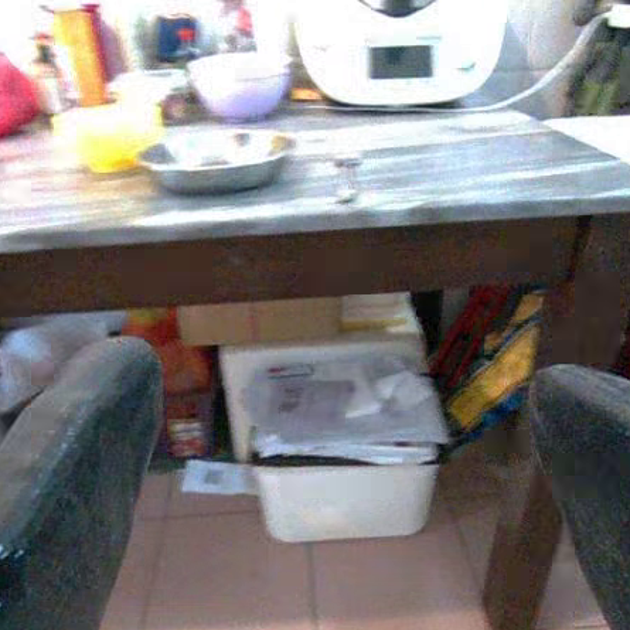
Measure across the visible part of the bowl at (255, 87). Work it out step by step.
Physical size ≈ 13.0 cm
Opposite edges: (194, 87), (288, 87)
Size in pixels = 288 - 194 = 94 px
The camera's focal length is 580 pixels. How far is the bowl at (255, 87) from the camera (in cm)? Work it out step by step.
Depth = focal length × physical size / size in pixels = 580 × 13.0 / 94 = 80.2 cm
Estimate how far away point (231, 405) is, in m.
1.072
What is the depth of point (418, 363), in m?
1.032
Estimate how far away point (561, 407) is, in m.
0.092
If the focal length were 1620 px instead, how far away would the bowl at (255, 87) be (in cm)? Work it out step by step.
Depth = focal length × physical size / size in pixels = 1620 × 13.0 / 94 = 224.0 cm
